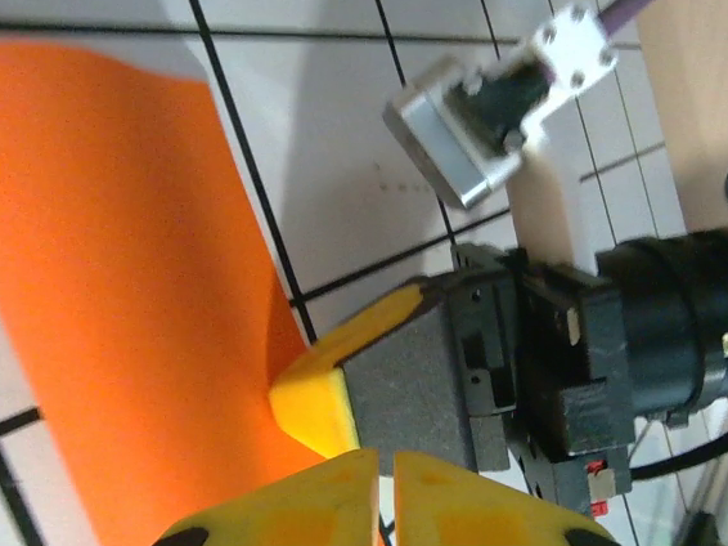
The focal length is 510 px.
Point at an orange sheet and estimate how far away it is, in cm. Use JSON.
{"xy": [126, 264], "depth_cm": 15.0}
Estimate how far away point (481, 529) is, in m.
0.073
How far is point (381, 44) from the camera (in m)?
0.240
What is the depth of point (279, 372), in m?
0.180
